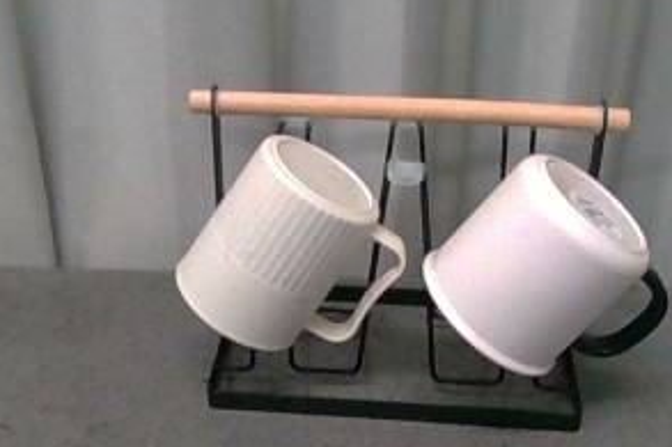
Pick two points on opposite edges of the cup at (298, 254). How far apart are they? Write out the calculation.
Actual size ≈ 11.3 cm
Edge pixels: (236, 342), (354, 175)
Size in pixels = √((354 − 236)² + (342 − 175)²) = 204 px
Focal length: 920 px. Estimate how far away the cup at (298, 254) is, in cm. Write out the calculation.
Distance = focal length × actual size ÷ size in pixels = 920 × 11.3 ÷ 204 = 51.0 cm
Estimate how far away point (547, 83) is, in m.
0.622
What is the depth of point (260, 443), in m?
0.525
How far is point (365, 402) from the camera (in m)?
0.541
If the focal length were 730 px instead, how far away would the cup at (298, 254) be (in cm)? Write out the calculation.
Distance = focal length × actual size ÷ size in pixels = 730 × 11.3 ÷ 204 = 40.4 cm
